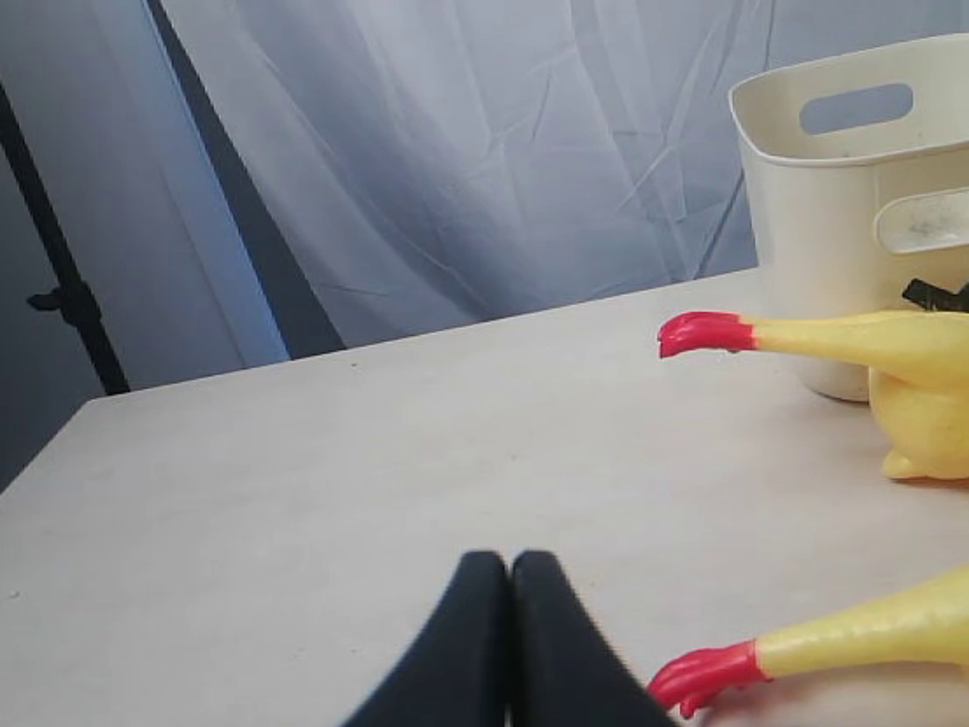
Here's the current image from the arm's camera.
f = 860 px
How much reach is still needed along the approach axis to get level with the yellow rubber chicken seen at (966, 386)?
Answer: ~25.5 cm.
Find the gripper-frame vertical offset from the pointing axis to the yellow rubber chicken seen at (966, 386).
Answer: 6.4 cm down.
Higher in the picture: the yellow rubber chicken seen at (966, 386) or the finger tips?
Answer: The yellow rubber chicken seen at (966, 386).
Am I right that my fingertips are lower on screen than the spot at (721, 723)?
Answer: No.
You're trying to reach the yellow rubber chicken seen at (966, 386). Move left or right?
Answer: Right.
